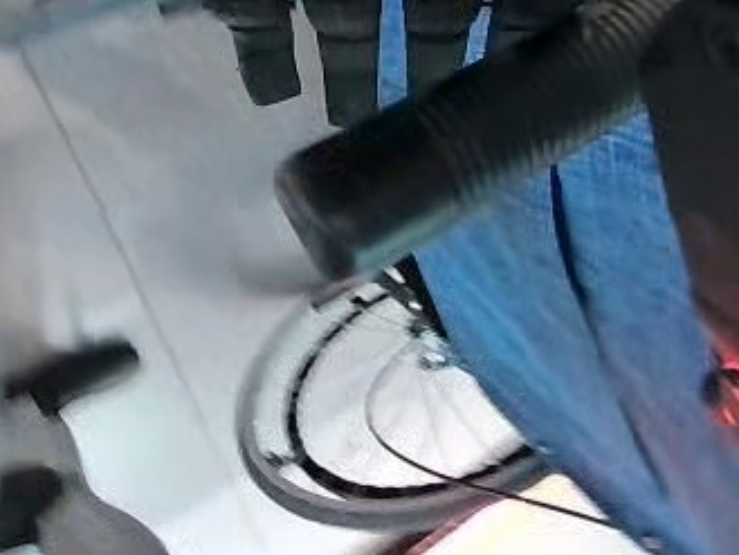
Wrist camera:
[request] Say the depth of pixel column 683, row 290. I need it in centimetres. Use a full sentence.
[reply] The range from the camera to pixel column 683, row 290 is 25.4 cm.
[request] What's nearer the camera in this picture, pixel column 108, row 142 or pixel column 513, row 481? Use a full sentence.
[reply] Depth-wise, of pixel column 108, row 142 and pixel column 513, row 481, the nearer is pixel column 513, row 481.
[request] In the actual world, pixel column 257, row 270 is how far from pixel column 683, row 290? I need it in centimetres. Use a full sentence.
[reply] The distance from pixel column 257, row 270 to pixel column 683, row 290 is 77.0 cm.
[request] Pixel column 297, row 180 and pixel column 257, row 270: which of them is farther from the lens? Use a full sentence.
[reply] Between pixel column 297, row 180 and pixel column 257, row 270, the object deeper in the scene is pixel column 257, row 270.
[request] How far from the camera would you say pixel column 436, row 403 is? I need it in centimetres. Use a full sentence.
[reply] Judging by eye, pixel column 436, row 403 is 119.7 cm from the camera.
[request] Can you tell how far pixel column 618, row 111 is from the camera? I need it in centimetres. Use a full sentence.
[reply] In camera coordinates, pixel column 618, row 111 has a depth of 11.2 cm.
